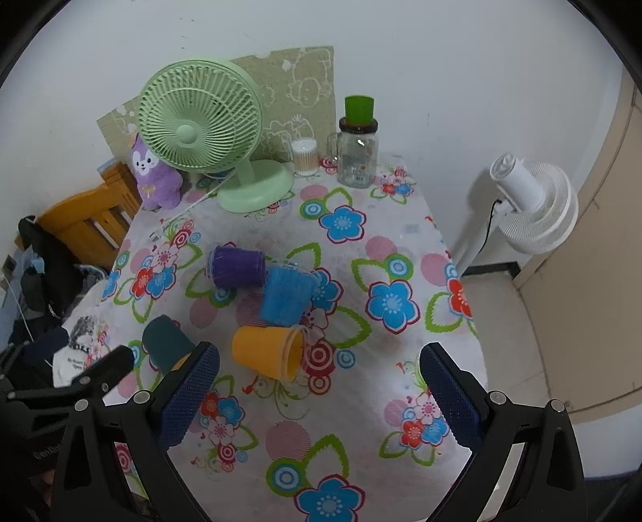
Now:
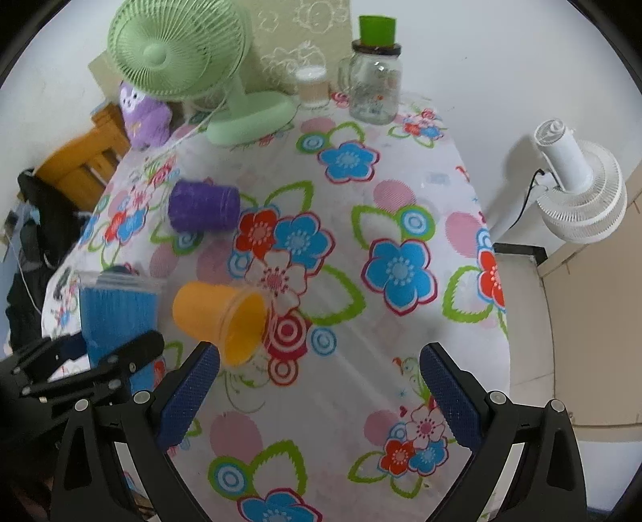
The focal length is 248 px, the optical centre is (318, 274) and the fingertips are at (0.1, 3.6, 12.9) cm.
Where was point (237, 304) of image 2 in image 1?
[291, 338]
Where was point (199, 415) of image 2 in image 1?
[255, 430]
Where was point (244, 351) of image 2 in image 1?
[292, 372]
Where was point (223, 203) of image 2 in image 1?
[258, 265]
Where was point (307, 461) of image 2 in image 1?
[347, 448]
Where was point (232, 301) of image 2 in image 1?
[288, 336]
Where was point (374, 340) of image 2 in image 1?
[381, 353]
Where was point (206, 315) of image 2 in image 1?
[267, 348]
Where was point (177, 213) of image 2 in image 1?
[221, 273]
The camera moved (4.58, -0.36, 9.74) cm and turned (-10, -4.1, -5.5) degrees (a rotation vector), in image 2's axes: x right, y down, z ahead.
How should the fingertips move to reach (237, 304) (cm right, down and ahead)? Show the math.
Same point in image 1: (291, 338)
Lens distortion: small
With the camera's turn undone = (291, 338) rotated by (10, 4.1, 5.5) degrees = (306, 291)
Parallax in x = 306 − 237 = 69 px
Pixels from centre = 306 − 318 = -12 px
Depth = (focal length × move right − pixels from centre × move ahead) / parallax = (248 × 4.58 − (-12) × 9.74) / 69 = (1135.84 − (-116.88)) / 69 = 1252.72 / 69 = 18.2 cm
Right of the camera ≈ -6.3 cm
Down from the camera ≈ 2.3 cm
Offset = (right, down, depth) − fingertips = (-6.3, 2.3, 18.2) − (0.1, 3.6, 12.9) = (-6.4, -1.3, 5.3) cm
Would closing now pinch that exact spot? no
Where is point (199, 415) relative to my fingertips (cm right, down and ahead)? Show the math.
Same point in image 1: (255, 430)
Lens distortion: too large to triangulate
Depth by eye ≈ 20.6 cm
Right of the camera ≈ -12.4 cm
Down from the camera ≈ 14.7 cm
Offset = (right, down, depth) − fingertips = (-12.4, 14.7, 20.6) − (0.1, 3.6, 12.9) = (-12.5, 11.1, 7.7) cm
Would closing now pinch that exact spot? no
